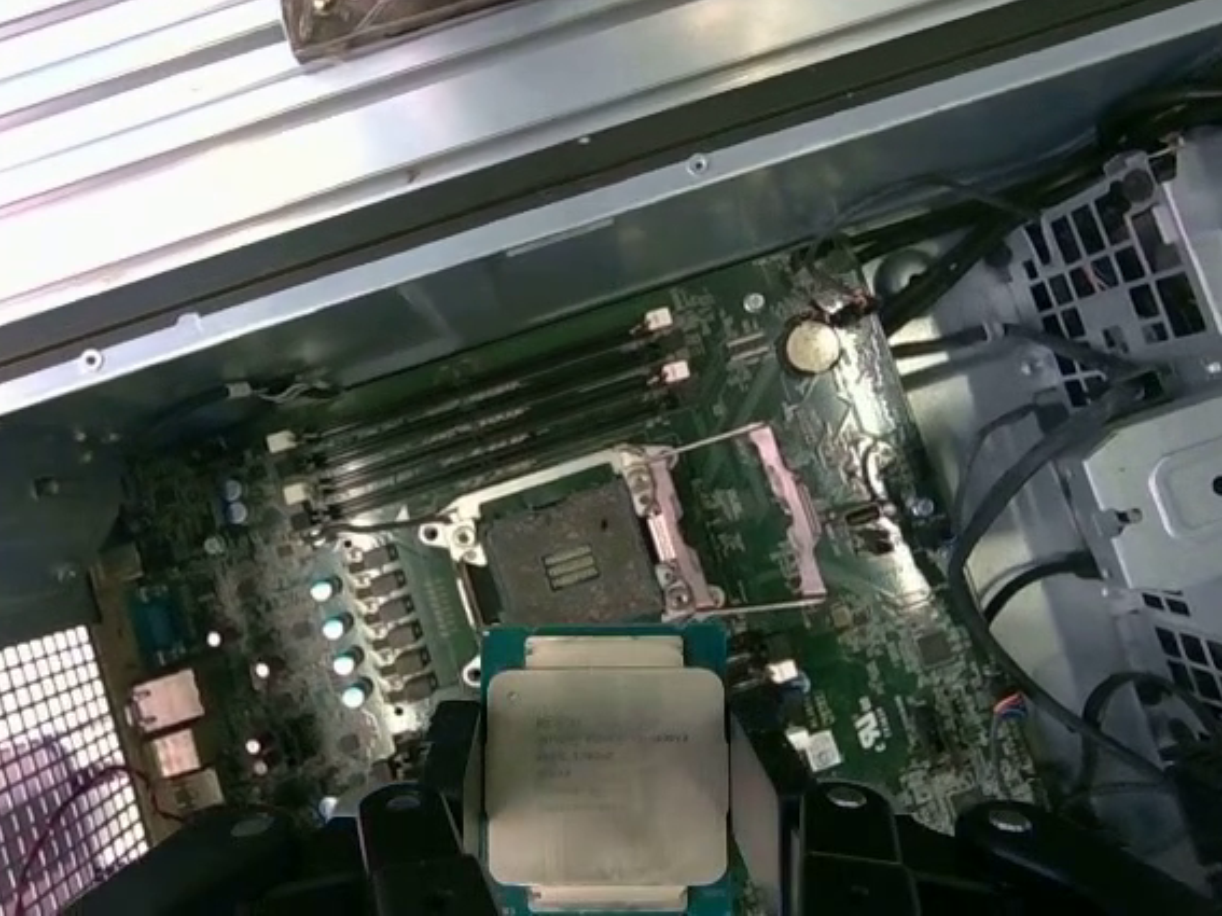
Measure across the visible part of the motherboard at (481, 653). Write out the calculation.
Actual size ≈ 30.2 cm
Endpoints: (147, 753), (944, 516)
Size in pixels = √((944 − 147)² + (753 − 516)²) = 831 px
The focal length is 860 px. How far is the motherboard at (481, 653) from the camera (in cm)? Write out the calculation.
Distance = focal length × actual size / size in pixels = 860 × 30.2 / 831 = 31.3 cm
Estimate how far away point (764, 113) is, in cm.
18.5
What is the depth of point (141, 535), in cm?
32.0
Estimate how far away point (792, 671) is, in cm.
30.3
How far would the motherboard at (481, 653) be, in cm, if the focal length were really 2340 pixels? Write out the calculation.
Distance = focal length × actual size / size in pixels = 2340 × 30.2 / 831 = 85.0 cm
